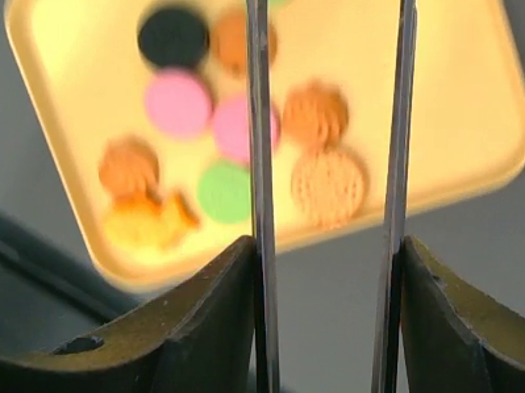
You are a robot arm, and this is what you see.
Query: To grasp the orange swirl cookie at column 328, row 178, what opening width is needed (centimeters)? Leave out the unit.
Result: 4.7
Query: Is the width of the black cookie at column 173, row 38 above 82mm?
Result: no
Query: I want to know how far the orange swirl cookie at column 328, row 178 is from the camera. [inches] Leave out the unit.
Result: 12.8
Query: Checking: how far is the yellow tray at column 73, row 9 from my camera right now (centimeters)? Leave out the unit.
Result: 34.4
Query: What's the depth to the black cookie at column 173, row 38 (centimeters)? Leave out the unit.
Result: 32.5
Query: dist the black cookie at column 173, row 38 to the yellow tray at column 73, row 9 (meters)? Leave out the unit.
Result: 0.081
